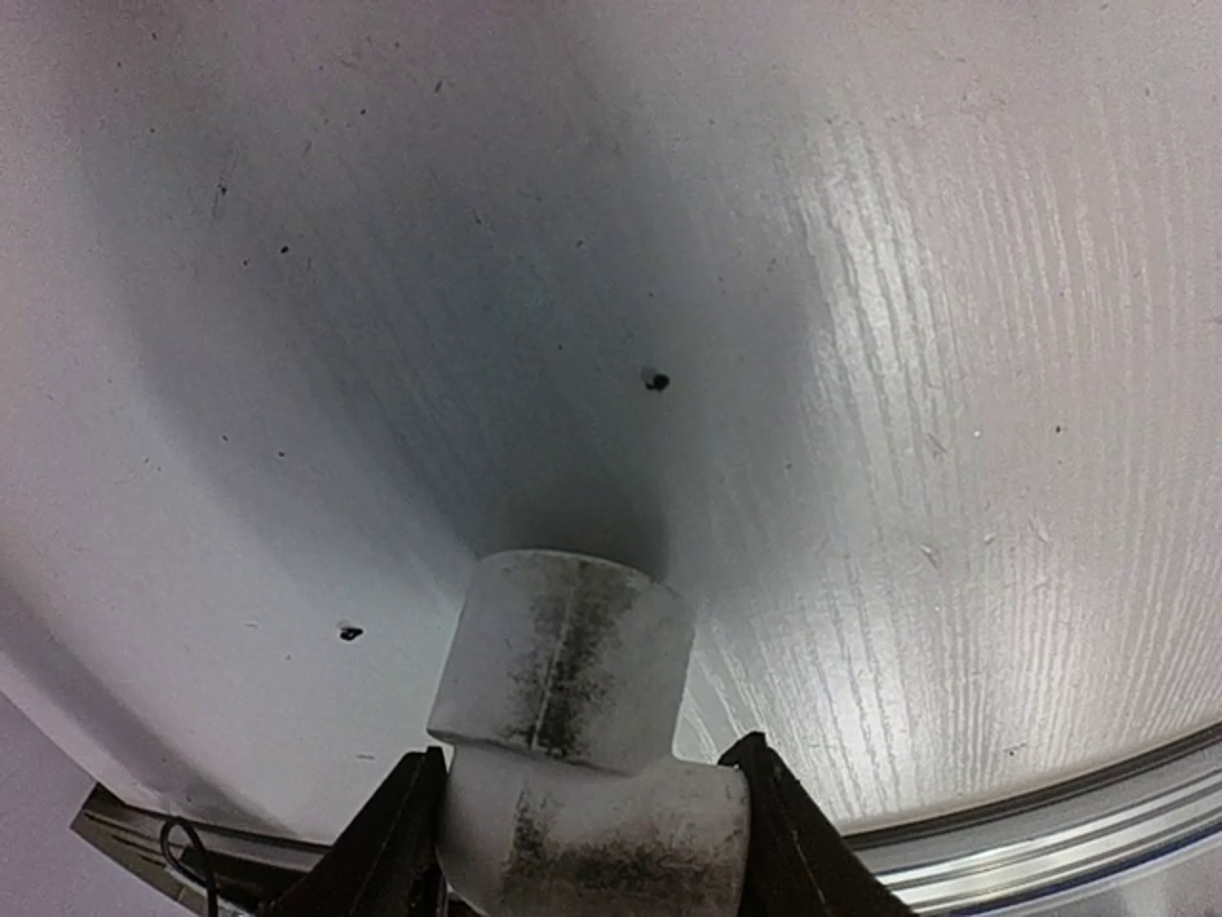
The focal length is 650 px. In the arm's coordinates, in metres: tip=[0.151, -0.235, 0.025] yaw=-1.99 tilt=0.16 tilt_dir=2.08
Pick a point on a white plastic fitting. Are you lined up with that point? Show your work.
White plastic fitting: pixel (575, 816)
Going straight down, the gripper lands at: (613, 631)
Offset right in the picture ≈ -0.002 m
Offset up in the picture ≈ 0.014 m, ignoring height (the point only appears below the landing spot because of the viewpoint)
Picture right, in the arm's axes = (cos(yaw), sin(yaw)) = (cos(-1.99), sin(-1.99)) = (-0.407, -0.913)
Picture up, in the arm's axes = (-sin(yaw), cos(yaw)) = (0.913, -0.407)
Move = offset right × picture right + offset up × picture up = -0.002 × (-0.407, -0.913) + 0.014 × (0.913, -0.407) = (0.014, -0.004) m
Goal = tip + move = (0.151, -0.235) + (0.014, -0.004) = (0.165, -0.239) m
Length of the move = √(0.014² + (-0.004)²) = 0.015 m
Lined up (within 0.02 m)? 0.015 < 0.02, so yes
